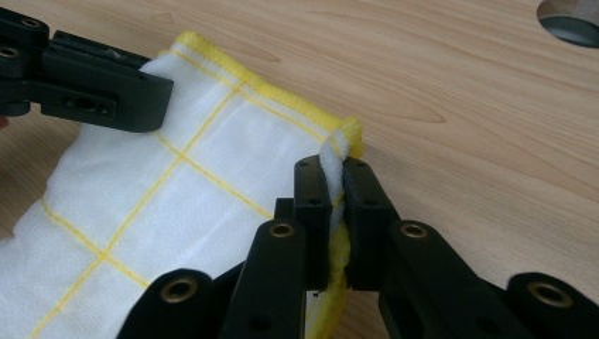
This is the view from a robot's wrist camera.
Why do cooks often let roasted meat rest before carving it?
Resting helps the meat hold on to more of its juices when it is cut.

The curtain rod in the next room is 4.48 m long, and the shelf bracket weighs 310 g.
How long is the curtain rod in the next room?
The curtain rod is 4.48 m long.

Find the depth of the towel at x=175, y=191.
Close to 4.1 inches.

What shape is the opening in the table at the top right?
The opening looks round.

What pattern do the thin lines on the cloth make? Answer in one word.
Grid

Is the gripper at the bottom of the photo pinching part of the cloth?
Yes, it is.

